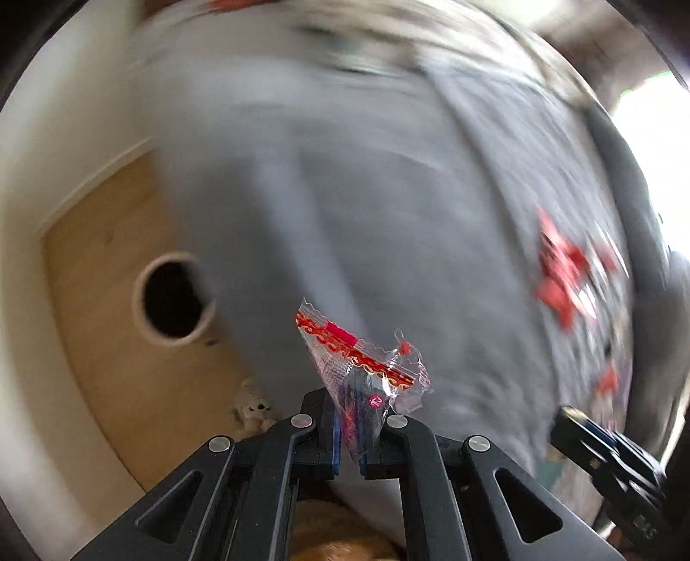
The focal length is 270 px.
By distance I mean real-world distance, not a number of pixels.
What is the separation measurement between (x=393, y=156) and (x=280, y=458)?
0.223m

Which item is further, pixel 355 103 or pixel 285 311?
pixel 355 103

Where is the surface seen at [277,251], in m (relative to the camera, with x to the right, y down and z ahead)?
(-0.044, -0.031, 0.164)

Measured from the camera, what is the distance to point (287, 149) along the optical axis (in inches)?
6.83

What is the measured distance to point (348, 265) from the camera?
177mm

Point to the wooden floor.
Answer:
(112, 345)

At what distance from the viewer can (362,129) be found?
19.5 cm

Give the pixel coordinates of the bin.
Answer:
(173, 300)

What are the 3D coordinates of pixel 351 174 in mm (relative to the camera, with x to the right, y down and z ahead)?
(4, -96, 186)

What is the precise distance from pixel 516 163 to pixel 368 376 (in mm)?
349

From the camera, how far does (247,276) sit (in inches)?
6.21

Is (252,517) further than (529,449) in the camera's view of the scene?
No

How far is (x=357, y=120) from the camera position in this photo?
0.641 ft

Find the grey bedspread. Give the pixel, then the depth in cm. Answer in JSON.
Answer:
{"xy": [388, 216], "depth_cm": 19.0}

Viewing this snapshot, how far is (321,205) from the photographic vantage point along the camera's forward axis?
0.176 m

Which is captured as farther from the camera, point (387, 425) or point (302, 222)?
point (302, 222)

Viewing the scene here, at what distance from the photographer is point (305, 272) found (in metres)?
0.168

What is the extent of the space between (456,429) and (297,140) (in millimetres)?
265

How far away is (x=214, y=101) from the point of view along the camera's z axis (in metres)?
0.157

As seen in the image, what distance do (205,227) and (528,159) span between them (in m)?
0.416
